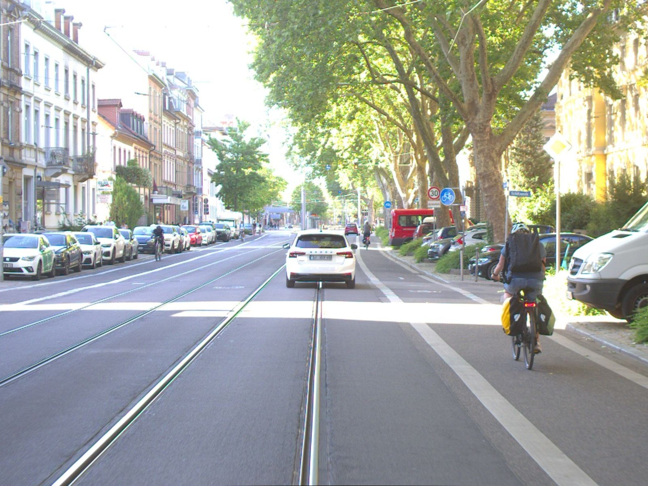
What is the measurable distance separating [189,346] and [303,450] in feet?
27.5

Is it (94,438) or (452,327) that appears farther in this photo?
(452,327)

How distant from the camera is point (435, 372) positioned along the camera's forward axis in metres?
15.0

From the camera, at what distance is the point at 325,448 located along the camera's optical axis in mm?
9637

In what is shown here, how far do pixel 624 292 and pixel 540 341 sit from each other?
5317mm

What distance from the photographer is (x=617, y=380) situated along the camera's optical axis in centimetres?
1483

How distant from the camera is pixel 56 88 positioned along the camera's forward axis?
76646 millimetres

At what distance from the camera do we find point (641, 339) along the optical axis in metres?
19.1

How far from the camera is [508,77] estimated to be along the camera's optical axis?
47200mm

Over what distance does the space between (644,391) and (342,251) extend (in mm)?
19495

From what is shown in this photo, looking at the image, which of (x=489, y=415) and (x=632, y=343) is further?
(x=632, y=343)

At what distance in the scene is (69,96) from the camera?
262 ft

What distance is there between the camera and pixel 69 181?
7331 centimetres

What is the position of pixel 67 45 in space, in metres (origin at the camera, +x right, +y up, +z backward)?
(-14.68, 11.28, -79.65)

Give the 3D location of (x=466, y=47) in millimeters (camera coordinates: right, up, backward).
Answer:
(5417, 7368, -52657)

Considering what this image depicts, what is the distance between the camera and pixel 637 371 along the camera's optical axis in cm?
1594

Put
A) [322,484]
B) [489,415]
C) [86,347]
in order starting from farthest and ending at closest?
1. [86,347]
2. [489,415]
3. [322,484]

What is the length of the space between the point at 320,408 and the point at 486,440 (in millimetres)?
2150

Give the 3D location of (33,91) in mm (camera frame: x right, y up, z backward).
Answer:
(-14442, 7454, -68943)

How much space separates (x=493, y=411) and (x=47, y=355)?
6.60m

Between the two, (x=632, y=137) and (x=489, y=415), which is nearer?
(x=489, y=415)

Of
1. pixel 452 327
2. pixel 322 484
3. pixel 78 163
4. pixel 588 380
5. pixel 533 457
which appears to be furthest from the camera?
pixel 78 163

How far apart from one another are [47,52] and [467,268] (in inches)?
1369
